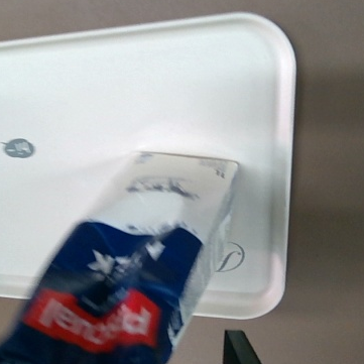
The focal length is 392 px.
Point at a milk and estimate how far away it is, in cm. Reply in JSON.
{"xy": [126, 287], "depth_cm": 13.8}
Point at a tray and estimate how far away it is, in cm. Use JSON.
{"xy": [116, 106], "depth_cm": 27.5}
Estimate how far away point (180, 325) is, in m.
0.14
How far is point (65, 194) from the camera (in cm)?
31.8
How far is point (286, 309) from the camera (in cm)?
30.7
